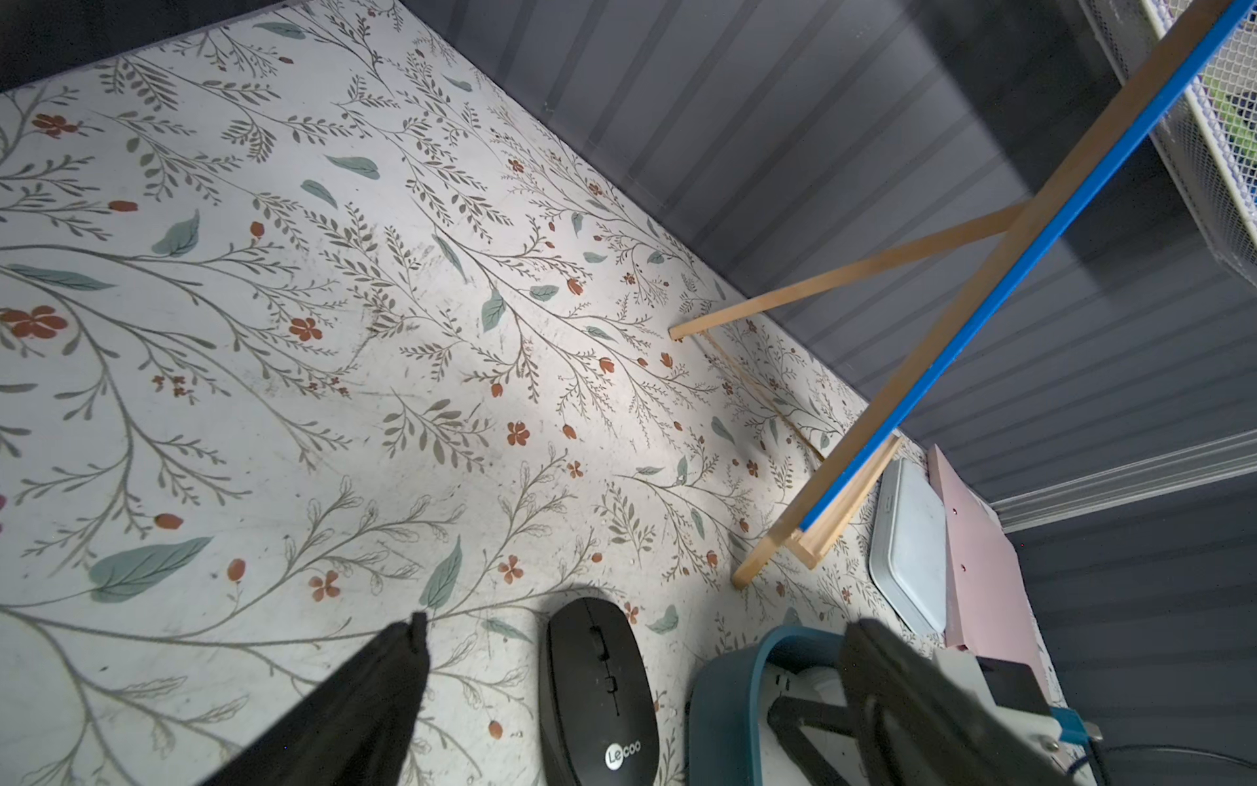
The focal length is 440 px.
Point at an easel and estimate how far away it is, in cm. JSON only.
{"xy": [1032, 222], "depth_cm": 18.8}
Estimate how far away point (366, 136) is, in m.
0.324
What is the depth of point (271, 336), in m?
0.230
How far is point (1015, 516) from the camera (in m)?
0.795
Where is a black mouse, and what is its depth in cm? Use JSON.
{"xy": [600, 732], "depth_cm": 21.0}
